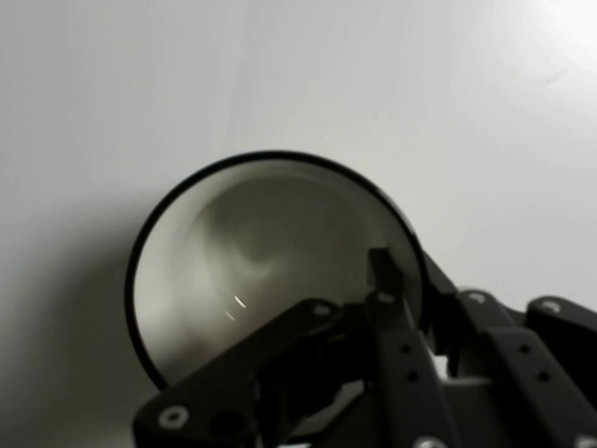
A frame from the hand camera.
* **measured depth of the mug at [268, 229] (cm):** 21.0
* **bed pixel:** not in view
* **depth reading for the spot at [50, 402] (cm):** 25.5
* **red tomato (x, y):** not in this picture
